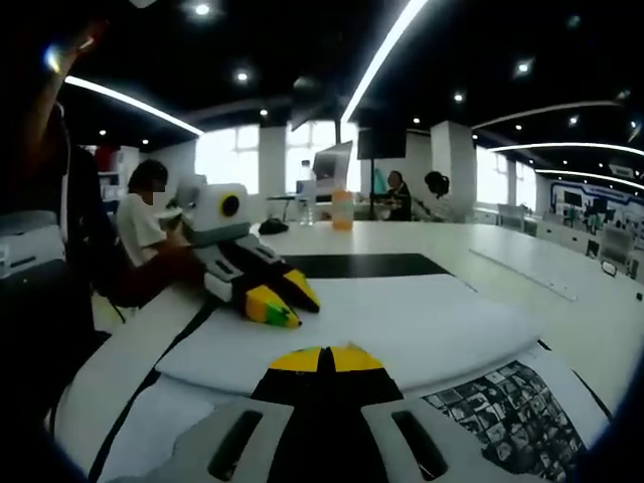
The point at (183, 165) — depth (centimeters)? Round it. 390 centimeters
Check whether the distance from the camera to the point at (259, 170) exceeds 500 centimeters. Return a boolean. false
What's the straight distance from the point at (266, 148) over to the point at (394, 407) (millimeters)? 4650 millimeters
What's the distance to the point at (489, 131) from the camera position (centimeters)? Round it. 326 centimeters
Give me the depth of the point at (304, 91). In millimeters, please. 978 millimeters
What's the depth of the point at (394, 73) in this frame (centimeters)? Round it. 234 centimeters
